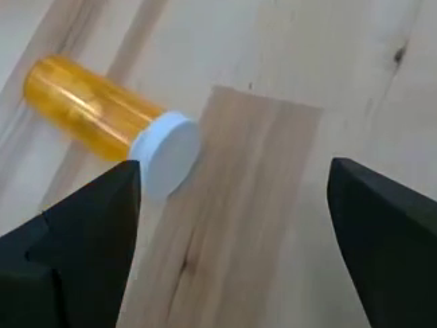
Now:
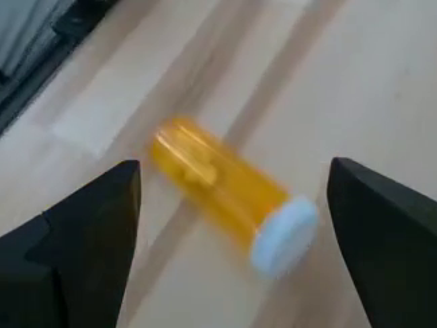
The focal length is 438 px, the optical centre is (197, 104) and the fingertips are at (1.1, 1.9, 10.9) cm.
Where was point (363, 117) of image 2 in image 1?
[243, 24]
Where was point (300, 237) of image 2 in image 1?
[172, 153]
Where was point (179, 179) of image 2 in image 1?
[62, 120]
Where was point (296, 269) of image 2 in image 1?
[184, 188]
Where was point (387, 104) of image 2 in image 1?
[266, 6]
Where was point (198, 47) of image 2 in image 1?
out of view
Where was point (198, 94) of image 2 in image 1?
[80, 29]
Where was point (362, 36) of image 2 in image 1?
out of view
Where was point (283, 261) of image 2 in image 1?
[165, 181]
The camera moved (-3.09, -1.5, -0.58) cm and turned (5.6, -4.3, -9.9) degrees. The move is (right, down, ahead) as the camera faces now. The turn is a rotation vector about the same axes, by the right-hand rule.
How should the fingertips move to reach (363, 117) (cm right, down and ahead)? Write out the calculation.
Match in image 1: (243, 24)
Lens distortion: small
Without the rotation = (243, 24) rotated by (-5.6, 4.3, 9.9) degrees = (285, 79)
Parallax in x = 285 − 363 = -78 px
Pixels from centre = 285 − 197 = 88 px
Depth = (focal length × move right − pixels from centre × move ahead) / parallax = (438 × (-3.09) − 88 × (-0.58)) / (-78) = (-1353.42 − (-51.04)) / (-78) = -1302.38 / (-78) = 16.7 cm
Right of the camera = (x − centre x) × depth / focal length = (363 − 197) × 16.7 / 438 = 6.3 cm
Down from the camera = (y − centre y) × depth / focal length = (117 − 104) × 16.7 / 438 = 0.5 cm
Offset = (right, down, depth) − fingertips = (6.3, 0.5, 16.7) − (1.1, 1.9, 10.9) = (5.2, -1.4, 5.8) cm
Between the fingers? no
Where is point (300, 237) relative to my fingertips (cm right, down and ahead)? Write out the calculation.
Match in image 1: (172, 153)
Lens distortion: small
Without the rotation = (172, 153) rotated by (-5.6, 4.3, 9.9) degrees = (193, 194)
Parallax in x = 193 − 300 = -107 px
Pixels from centre = 193 − 197 = -4 px
Depth = (focal length × move right − pixels from centre × move ahead) / parallax = (438 × (-3.09) − (-4) × (-0.58)) / (-107) = (-1353.42 − 2.32) / (-107) = -1355.74 / (-107) = 12.7 cm
Right of the camera = (x − centre x) × depth / focal length = (300 − 197) × 12.7 / 438 = 3.0 cm
Down from the camera = (y − centre y) × depth / focal length = (237 − 104) × 12.7 / 438 = 3.9 cm
Offset = (right, down, depth) − fingertips = (3.0, 3.9, 12.7) − (1.1, 1.9, 10.9) = (1.9, 2.0, 1.8) cm
Between the fingers? no
